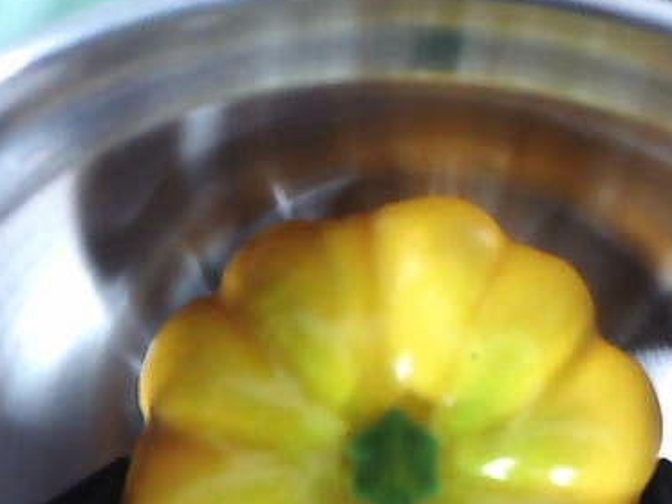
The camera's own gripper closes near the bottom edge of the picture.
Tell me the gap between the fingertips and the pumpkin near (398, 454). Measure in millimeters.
Roughly 21 mm
